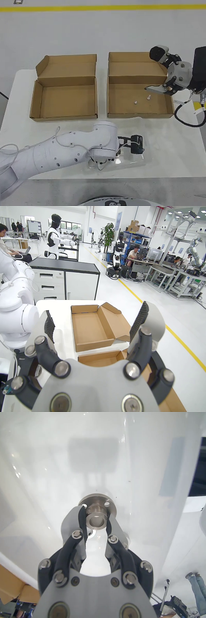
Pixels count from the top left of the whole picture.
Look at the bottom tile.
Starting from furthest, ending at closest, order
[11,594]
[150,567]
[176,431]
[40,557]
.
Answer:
[11,594] > [40,557] > [176,431] > [150,567]

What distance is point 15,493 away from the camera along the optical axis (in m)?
0.149

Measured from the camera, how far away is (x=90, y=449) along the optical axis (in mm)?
125

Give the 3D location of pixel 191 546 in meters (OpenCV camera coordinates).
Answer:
(1.295, 0.460, 1.364)

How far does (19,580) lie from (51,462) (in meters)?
0.505

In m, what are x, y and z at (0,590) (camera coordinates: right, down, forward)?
(-0.379, 0.281, 0.272)

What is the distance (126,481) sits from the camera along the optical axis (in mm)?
151

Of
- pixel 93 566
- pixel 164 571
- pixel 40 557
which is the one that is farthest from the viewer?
pixel 164 571

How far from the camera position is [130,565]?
2.74 inches

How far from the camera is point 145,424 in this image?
4.44 inches

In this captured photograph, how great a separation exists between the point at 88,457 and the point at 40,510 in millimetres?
132

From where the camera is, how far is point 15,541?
0.197 m

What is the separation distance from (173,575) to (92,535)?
8.031ft

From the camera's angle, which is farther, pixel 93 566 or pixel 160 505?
pixel 93 566

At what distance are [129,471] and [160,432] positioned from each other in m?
0.060

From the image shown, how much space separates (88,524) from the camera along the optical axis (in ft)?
0.453

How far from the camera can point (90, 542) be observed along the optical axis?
8.90 inches

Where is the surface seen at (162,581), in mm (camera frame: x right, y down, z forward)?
(1330, 1489, 2053)

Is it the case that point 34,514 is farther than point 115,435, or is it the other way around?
point 34,514

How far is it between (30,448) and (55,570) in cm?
15.9

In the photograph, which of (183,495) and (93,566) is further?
(93,566)

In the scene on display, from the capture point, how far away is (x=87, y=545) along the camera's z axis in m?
0.233

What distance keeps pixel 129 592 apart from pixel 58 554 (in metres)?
0.061
